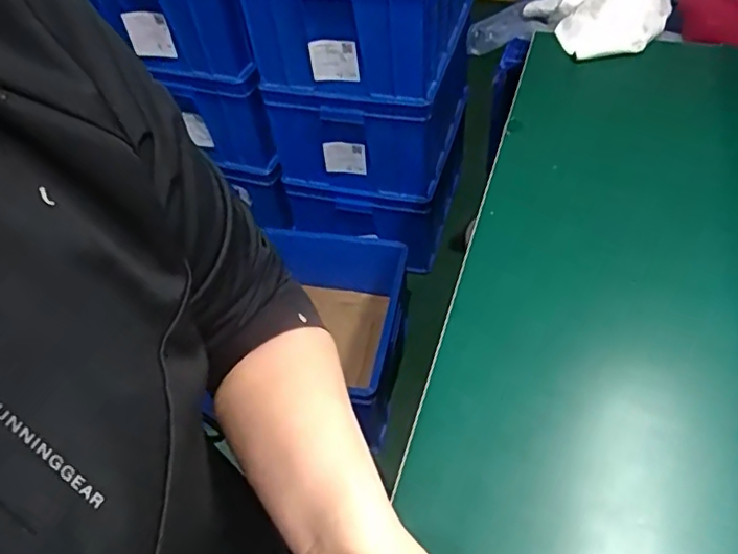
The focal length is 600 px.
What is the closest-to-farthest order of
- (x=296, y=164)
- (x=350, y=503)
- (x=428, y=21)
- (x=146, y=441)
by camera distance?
1. (x=146, y=441)
2. (x=350, y=503)
3. (x=428, y=21)
4. (x=296, y=164)

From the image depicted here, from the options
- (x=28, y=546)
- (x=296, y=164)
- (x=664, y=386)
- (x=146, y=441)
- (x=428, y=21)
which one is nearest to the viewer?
(x=28, y=546)

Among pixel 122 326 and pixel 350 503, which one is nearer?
pixel 122 326

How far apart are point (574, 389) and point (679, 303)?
0.469ft

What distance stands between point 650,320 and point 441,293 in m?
1.198

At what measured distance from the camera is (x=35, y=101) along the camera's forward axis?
19.7 cm

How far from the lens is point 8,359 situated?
0.190 metres

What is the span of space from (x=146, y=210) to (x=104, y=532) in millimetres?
119

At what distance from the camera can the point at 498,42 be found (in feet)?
3.262

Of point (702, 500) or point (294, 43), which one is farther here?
point (294, 43)

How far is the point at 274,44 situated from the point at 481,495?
109.7 centimetres

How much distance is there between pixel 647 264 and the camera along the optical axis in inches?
24.56

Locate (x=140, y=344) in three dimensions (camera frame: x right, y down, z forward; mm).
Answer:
(-93, 27, 243)

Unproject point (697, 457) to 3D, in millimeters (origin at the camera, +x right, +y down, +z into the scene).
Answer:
(263, 144, 478)

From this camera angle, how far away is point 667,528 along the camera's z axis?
45.0cm

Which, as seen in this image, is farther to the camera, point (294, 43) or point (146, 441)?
point (294, 43)

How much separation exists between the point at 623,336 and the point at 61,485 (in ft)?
1.695

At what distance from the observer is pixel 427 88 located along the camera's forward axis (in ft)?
4.280

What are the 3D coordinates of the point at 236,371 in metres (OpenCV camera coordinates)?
(-0.078, 0.055, 0.351)

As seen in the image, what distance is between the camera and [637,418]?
0.512 metres

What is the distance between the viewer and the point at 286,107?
141.5cm

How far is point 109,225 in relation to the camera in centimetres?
23.0

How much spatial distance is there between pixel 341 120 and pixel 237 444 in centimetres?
114.0
